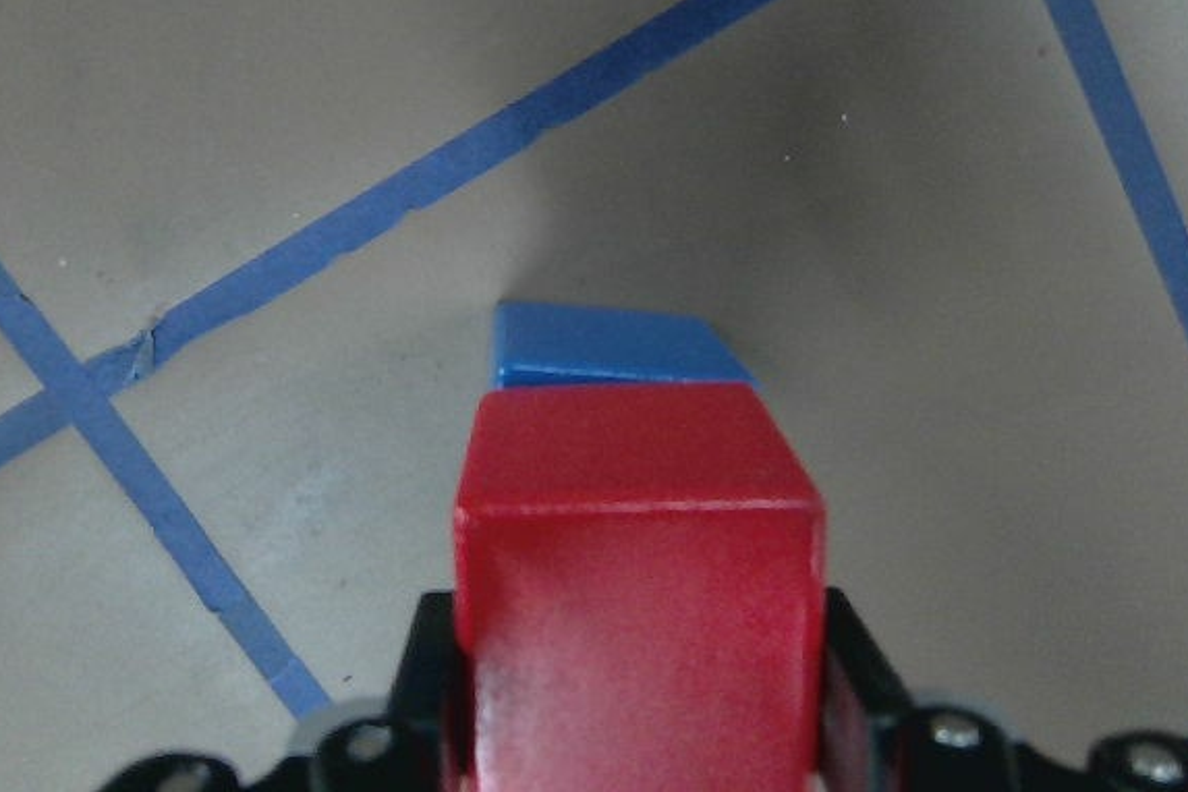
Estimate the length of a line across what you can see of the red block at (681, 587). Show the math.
Real size ≈ 5.1 cm
Opposite edges: (459, 587), (822, 587)
Size in the image = 822 - 459 = 363 px
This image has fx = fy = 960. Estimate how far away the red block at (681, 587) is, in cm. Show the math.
Depth = focal length * real size / size in the image = 960 * 5.1 / 363 = 13.5 cm
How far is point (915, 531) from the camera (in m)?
0.242
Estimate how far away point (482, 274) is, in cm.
21.9
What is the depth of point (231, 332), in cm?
21.9
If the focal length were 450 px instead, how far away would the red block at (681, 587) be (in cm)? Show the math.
Depth = focal length * real size / size in the image = 450 * 5.1 / 363 = 6.3 cm
